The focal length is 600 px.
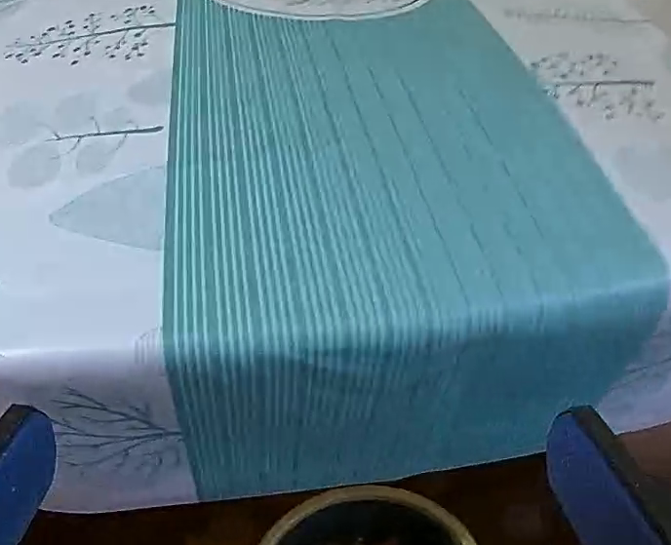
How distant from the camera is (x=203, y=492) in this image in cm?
29.8

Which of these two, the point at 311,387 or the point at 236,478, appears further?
the point at 236,478

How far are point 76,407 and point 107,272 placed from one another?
5.7 centimetres

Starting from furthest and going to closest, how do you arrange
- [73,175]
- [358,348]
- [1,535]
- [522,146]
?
[522,146], [73,175], [358,348], [1,535]

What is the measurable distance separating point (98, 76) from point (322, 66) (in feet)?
0.449

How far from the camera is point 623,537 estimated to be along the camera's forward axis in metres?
0.086

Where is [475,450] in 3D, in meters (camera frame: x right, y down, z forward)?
(0.080, 0.101, 0.328)

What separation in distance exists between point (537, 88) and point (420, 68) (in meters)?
0.077

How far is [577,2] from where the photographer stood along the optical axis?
0.473 meters

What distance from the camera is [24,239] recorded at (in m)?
0.242

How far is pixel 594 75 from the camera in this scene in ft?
1.258

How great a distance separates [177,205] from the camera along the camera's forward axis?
0.265m

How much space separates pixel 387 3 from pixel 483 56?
0.307 ft

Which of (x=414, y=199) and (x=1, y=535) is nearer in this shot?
(x=1, y=535)

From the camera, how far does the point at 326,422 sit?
26.7 centimetres

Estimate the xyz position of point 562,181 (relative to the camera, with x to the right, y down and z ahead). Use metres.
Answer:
(0.120, -0.046, 0.301)

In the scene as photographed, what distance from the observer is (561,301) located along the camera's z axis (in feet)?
0.826

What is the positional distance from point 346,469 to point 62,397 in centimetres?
15.3

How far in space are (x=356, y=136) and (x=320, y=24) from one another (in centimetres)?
13.2

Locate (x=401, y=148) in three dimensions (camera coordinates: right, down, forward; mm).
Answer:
(34, -63, 305)

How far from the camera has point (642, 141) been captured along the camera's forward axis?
1.096 ft

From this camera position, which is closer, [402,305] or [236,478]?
[402,305]

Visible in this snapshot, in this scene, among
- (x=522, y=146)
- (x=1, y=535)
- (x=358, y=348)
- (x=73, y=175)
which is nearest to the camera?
(x=1, y=535)
